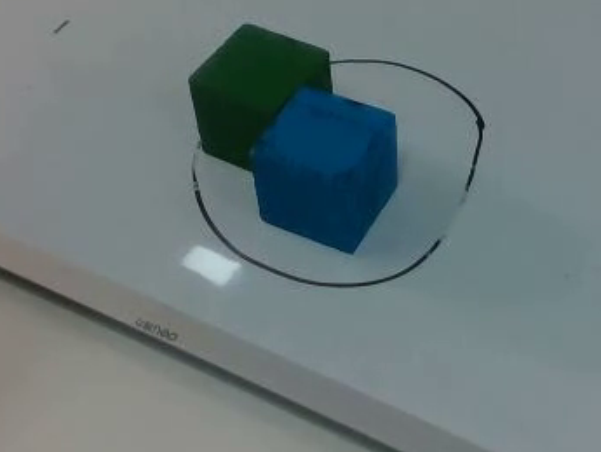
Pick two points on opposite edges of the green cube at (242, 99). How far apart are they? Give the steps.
Real size ≈ 7.0 cm
Edge pixels: (201, 140), (302, 42)
Size in pixels = √((302 - 201)² + (140 - 42)²) = 141 px
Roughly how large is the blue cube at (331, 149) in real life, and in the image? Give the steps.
Real size ≈ 6.6 cm
Edge pixels: (301, 234), (349, 99)
Size in pixels = √((349 - 301)² + (234 - 99)²) = 143 px
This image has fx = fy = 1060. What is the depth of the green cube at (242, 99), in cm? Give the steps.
Distance from the camera = focal length × real size / size in pixels = 1060 × 7.0 / 141 = 52.6 cm
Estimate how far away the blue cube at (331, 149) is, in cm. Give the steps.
Distance from the camera = focal length × real size / size in pixels = 1060 × 6.6 / 143 = 48.9 cm
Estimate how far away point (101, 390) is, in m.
0.458
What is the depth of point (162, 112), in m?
0.569
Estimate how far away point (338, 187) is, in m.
0.463
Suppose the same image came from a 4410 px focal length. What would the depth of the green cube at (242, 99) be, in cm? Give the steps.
Distance from the camera = focal length × real size / size in pixels = 4410 × 7.0 / 141 = 218.9 cm
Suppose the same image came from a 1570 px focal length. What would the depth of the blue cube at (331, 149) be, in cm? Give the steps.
Distance from the camera = focal length × real size / size in pixels = 1570 × 6.6 / 143 = 72.5 cm
